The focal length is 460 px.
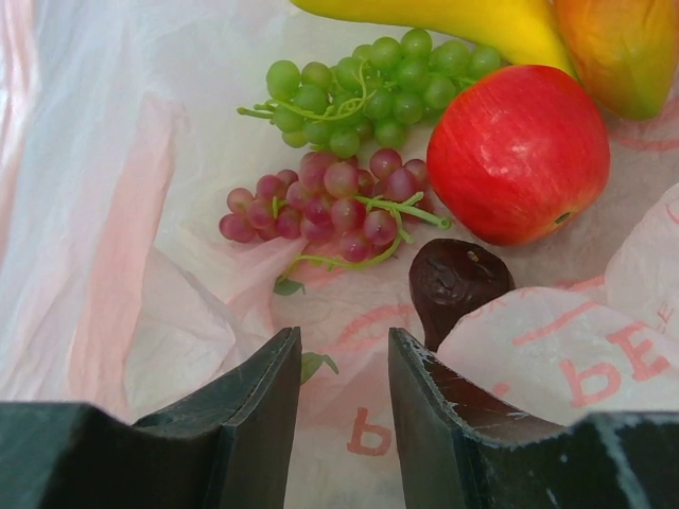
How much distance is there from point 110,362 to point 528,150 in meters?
0.294

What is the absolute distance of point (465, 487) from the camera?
5.1 cm

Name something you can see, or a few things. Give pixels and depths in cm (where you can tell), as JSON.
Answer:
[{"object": "dark plum", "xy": [457, 277]}, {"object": "red apple", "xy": [518, 154], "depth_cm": 18.4}, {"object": "yellow banana", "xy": [451, 21]}, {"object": "mango", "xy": [622, 49], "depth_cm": 20.4}]

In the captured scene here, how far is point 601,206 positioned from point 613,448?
23.0cm

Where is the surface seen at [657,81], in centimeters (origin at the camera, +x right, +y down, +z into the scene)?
(14.7, -8.0, 20.9)

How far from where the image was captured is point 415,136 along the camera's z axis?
0.975 ft

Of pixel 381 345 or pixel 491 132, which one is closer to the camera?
pixel 491 132

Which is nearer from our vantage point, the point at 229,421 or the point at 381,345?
the point at 229,421

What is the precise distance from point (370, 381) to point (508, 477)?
0.702 ft

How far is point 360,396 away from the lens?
25.5cm

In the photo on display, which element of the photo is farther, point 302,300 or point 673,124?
point 302,300

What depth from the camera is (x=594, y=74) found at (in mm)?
216

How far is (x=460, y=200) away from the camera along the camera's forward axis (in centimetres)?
20.4

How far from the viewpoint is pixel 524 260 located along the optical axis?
0.776ft

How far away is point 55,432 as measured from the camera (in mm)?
33

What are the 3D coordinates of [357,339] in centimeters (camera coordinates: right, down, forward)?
(1.0, 4.9, 26.4)

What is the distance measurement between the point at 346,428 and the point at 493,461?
0.726ft

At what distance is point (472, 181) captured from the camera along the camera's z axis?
0.196 metres
